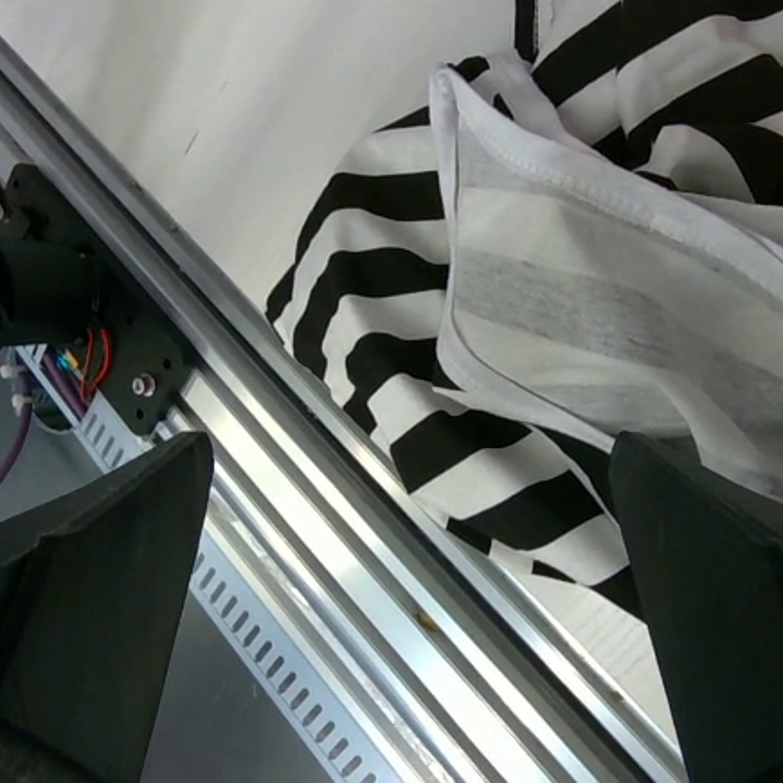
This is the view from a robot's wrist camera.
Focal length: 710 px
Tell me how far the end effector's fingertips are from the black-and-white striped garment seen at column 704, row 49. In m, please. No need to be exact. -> 0.17
